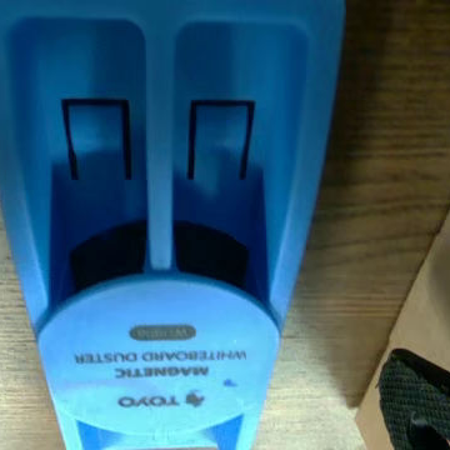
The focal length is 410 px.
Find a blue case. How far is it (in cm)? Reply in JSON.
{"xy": [156, 99], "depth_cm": 6.1}
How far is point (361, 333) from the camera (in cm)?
13.3
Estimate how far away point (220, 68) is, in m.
0.072
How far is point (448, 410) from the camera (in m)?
0.072
